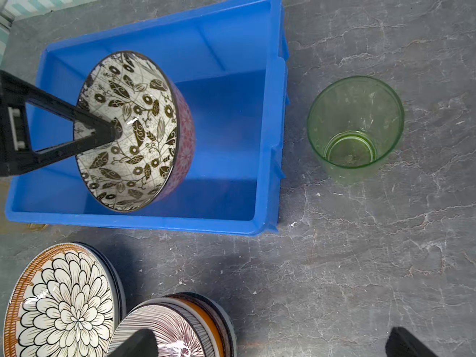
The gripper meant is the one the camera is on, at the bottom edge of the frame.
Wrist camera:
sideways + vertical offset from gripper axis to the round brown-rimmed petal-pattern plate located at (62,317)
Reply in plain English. To line the gripper up with the round brown-rimmed petal-pattern plate located at (62,317) in its own frame, it should move 12.4 in to the left and 8.5 in down.
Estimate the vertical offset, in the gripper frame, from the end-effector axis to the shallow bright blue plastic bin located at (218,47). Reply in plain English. The up/down offset of the shallow bright blue plastic bin located at (218,47) from the tool axis, in the gripper's frame, is 4.7 in up.
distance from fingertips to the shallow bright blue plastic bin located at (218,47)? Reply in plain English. The distance from the fingertips to the shallow bright blue plastic bin located at (218,47) is 13.5 in.
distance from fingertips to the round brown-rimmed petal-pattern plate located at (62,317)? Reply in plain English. The distance from the fingertips to the round brown-rimmed petal-pattern plate located at (62,317) is 16.9 in.
